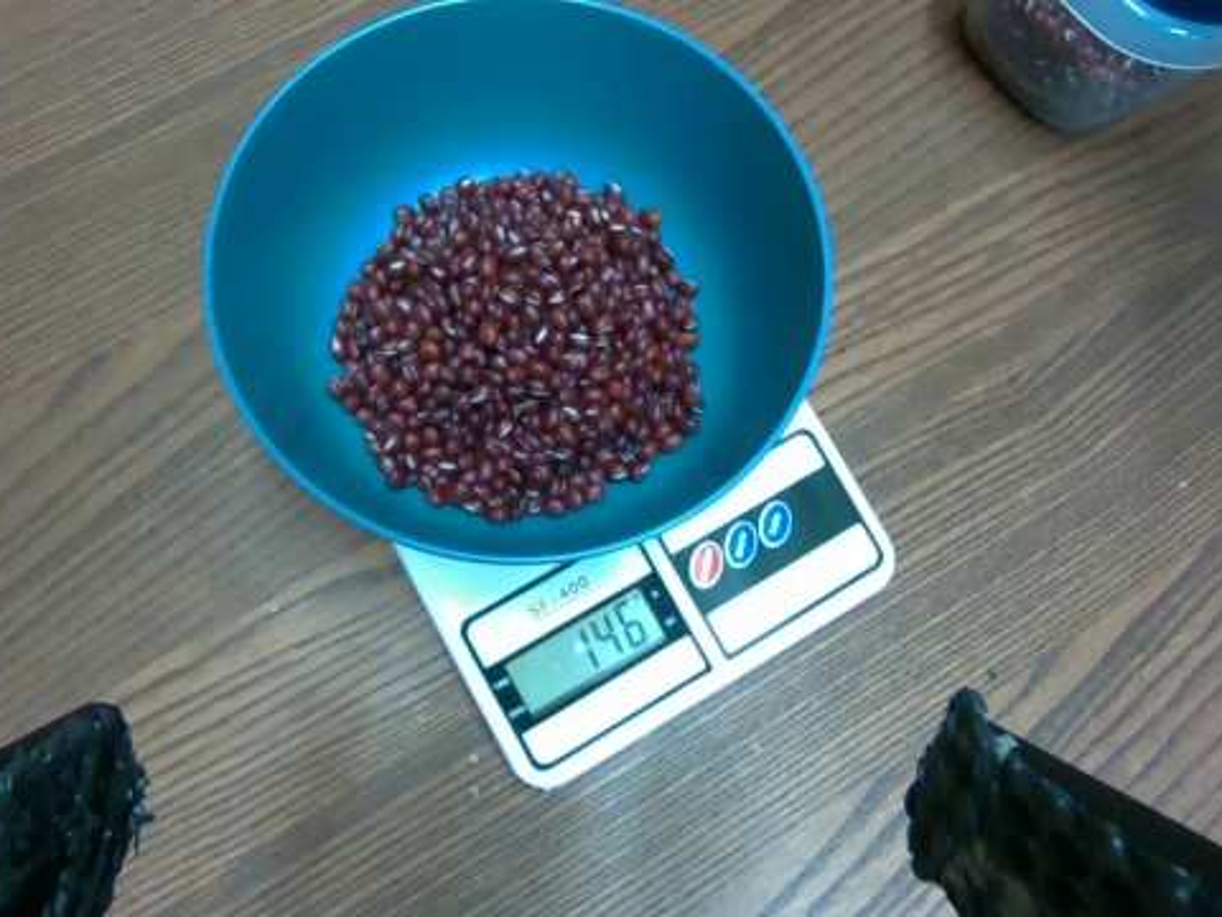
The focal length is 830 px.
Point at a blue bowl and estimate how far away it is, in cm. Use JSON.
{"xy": [479, 87], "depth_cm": 26.7}
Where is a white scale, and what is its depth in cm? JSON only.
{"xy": [599, 640], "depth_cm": 27.9}
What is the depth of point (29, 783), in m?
0.076
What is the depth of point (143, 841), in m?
0.274
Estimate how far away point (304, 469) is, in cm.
21.0
